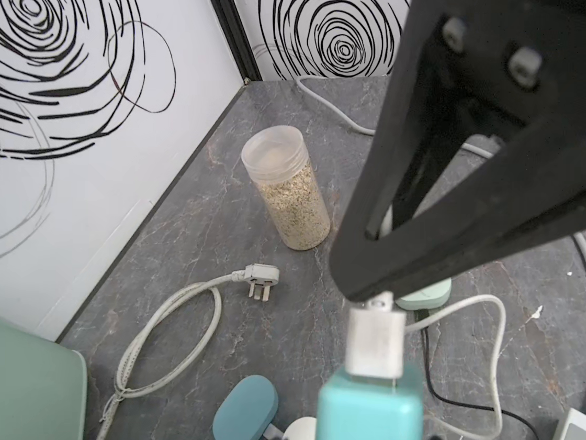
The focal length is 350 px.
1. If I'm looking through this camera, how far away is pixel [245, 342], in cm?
It's 37.8 cm away.
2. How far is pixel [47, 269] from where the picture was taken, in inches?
Roughly 19.5 in from the viewpoint.
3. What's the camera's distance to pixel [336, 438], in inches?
Estimated at 3.0 in.
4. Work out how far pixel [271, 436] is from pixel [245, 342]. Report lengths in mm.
Around 99 mm, point to point.
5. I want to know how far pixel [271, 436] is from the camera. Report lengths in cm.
Close to 30.1 cm.
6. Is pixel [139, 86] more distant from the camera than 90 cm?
no
